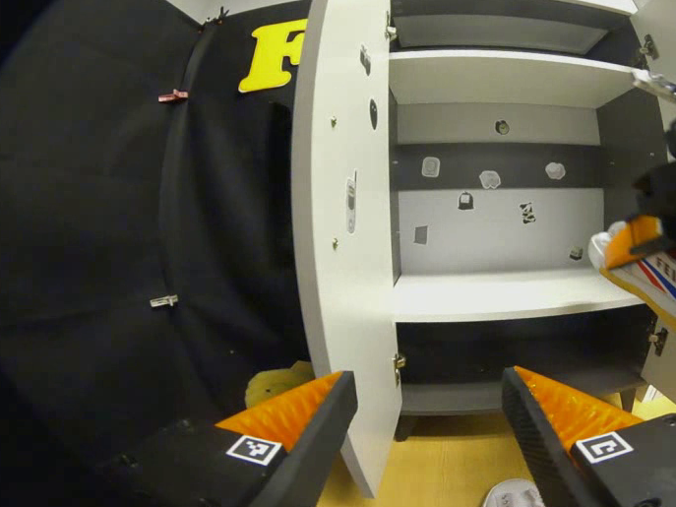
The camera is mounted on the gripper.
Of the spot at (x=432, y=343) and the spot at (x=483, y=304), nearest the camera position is the spot at (x=483, y=304).
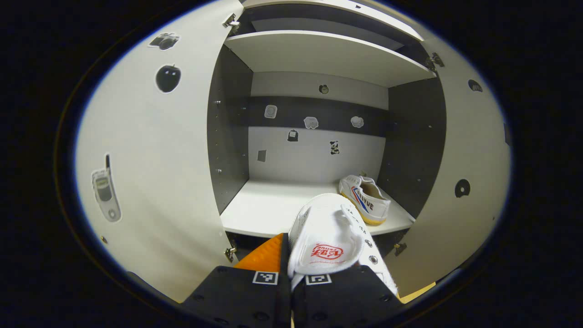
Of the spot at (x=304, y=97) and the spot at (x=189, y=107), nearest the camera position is the spot at (x=189, y=107).
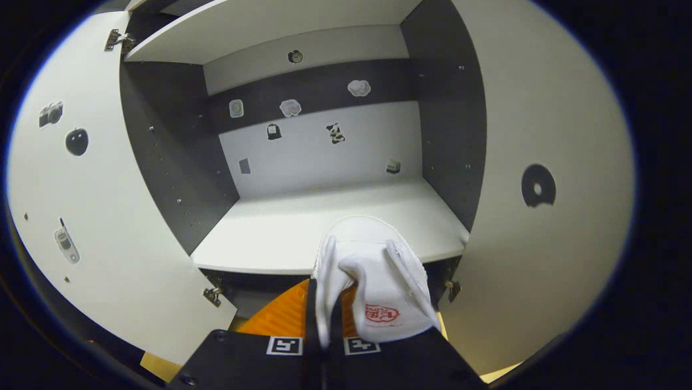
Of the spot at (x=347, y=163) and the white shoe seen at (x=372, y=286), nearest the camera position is the white shoe seen at (x=372, y=286).
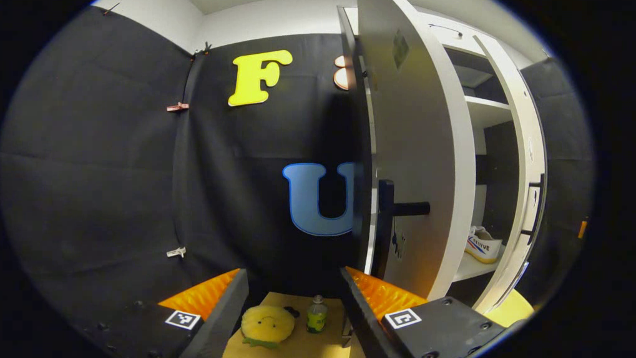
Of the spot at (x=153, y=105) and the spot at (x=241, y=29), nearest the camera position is the spot at (x=153, y=105).
